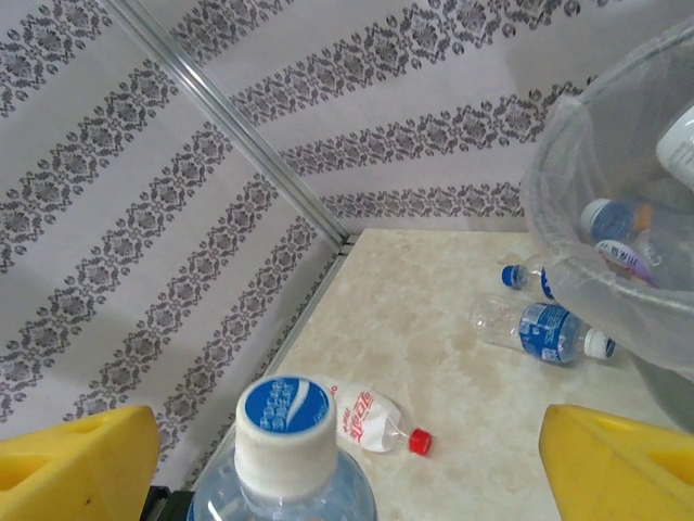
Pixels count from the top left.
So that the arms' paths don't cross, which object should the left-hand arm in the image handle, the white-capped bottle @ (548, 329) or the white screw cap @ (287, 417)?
the white screw cap

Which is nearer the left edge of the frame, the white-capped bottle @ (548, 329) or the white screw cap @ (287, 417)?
the white screw cap

